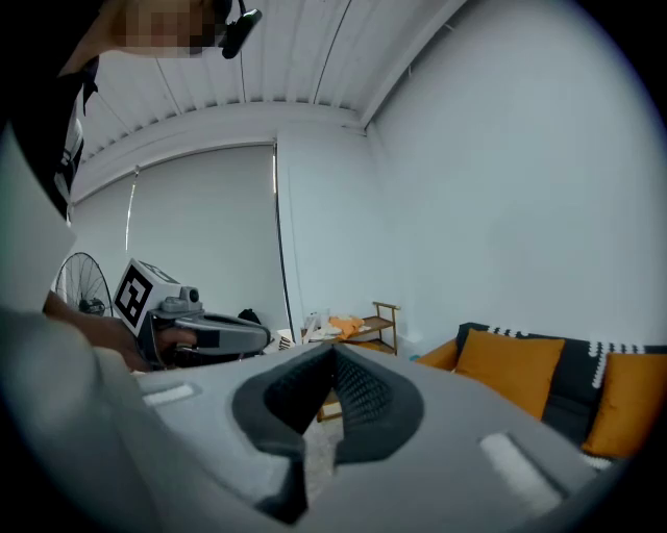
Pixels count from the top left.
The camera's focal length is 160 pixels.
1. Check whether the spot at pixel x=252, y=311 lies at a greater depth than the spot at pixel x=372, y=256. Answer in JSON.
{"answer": false}
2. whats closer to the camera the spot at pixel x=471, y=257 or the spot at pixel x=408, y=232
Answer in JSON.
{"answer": "spot at pixel x=471, y=257"}
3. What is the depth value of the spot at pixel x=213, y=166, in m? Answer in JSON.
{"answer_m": 1.22}
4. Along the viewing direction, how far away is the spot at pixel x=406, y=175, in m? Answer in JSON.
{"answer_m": 1.25}
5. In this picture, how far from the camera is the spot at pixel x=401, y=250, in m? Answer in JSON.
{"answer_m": 1.42}
